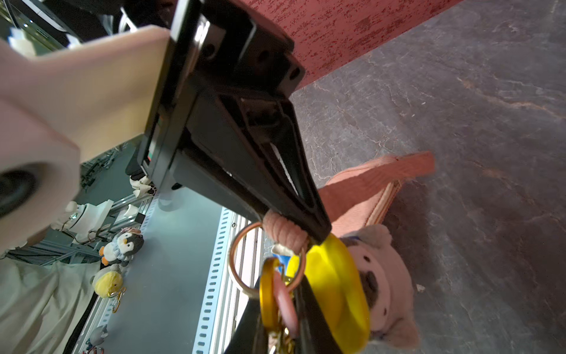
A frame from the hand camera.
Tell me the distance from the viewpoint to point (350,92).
474 mm
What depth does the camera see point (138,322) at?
451 mm
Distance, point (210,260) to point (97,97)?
426 mm
